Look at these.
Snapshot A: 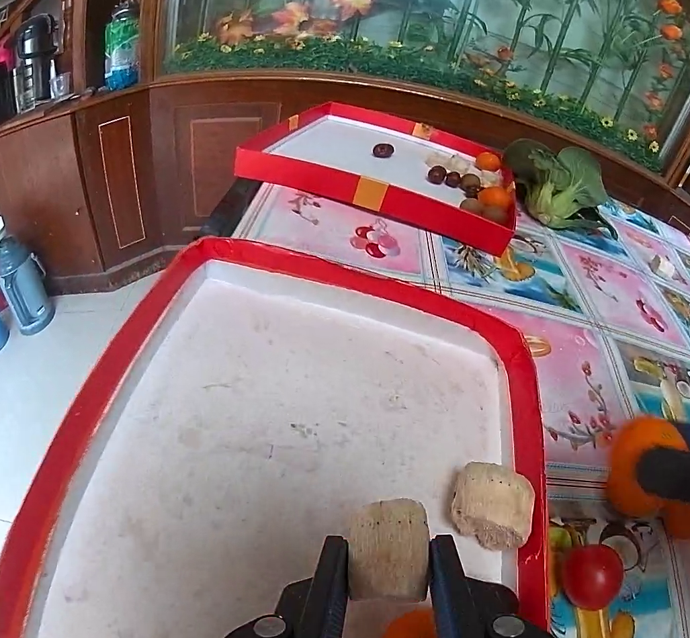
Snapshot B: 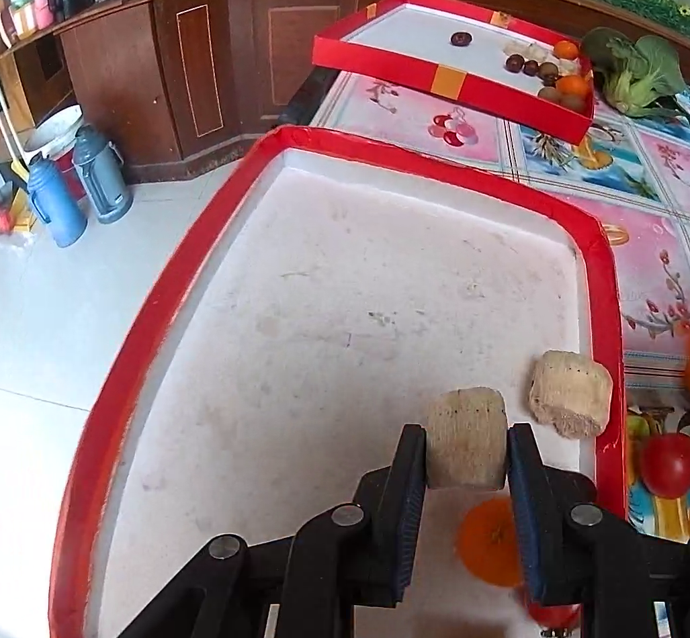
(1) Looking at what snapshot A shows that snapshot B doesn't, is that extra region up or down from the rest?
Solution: up
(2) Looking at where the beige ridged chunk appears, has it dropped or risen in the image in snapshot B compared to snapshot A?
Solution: risen
